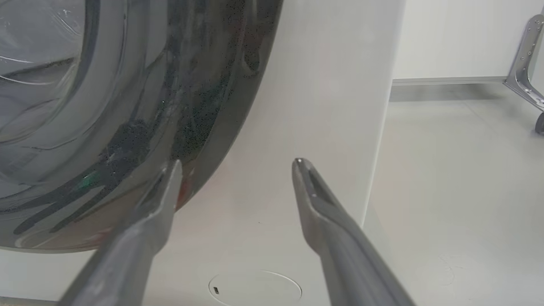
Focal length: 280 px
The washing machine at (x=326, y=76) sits 18.4 cm from the camera.
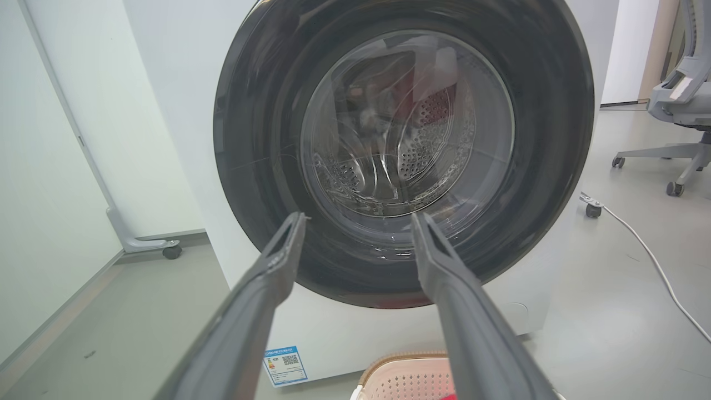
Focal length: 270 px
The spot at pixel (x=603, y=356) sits 56.0 cm from the camera.
